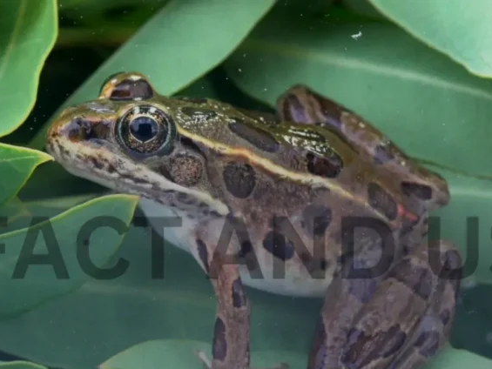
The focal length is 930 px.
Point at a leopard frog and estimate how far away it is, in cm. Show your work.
Location: (283, 229)
Edges: (98, 97), (443, 344)
Apparent span = sqrt((443 - 98)**2 + (344 - 97)**2) = 424 px
True span ~ 7.6 cm
Distance = focal length * true span / apparent span = 930 * 7.6 / 424 = 16.7 cm
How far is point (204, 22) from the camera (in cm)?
17.1
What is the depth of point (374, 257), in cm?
16.9
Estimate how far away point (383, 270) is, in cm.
16.9
